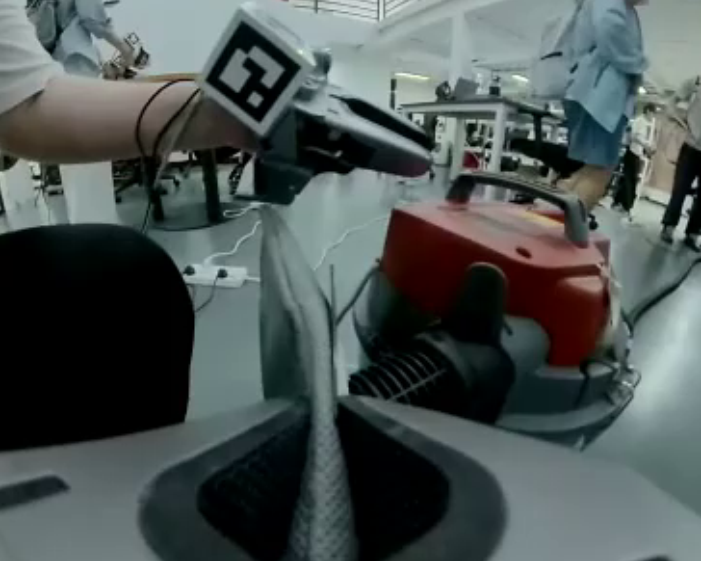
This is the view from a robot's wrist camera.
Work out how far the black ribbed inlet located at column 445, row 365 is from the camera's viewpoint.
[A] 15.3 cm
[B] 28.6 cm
A
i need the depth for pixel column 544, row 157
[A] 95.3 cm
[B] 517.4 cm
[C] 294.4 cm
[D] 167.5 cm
D
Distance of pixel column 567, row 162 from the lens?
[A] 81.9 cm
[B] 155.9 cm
B
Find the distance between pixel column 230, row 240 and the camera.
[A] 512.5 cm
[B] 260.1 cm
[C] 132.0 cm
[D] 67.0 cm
C
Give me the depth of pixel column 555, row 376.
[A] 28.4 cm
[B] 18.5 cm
B
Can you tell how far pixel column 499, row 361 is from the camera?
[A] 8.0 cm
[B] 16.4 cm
B
